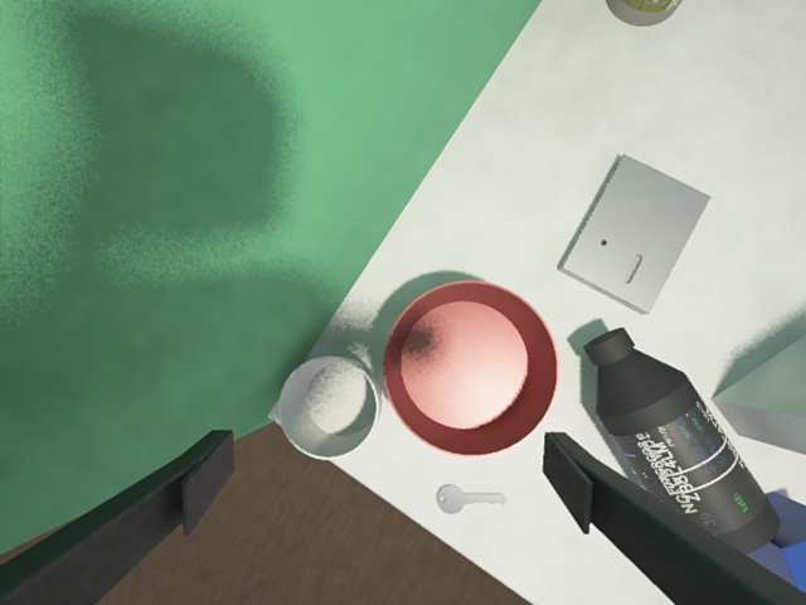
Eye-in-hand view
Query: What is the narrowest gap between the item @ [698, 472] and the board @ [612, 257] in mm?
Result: 28
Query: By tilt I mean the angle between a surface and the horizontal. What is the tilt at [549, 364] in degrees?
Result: 87
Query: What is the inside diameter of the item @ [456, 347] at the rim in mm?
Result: 109
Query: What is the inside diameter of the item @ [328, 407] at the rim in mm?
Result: 64
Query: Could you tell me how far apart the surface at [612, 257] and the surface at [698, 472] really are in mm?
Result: 150
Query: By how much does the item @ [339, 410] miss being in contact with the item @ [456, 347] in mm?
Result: 7
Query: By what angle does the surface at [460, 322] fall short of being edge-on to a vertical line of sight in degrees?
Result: 90
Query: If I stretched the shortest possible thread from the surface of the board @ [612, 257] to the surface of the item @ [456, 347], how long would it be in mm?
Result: 51
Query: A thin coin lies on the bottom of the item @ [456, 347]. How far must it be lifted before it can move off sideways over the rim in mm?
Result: 51
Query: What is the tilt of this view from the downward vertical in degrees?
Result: 7
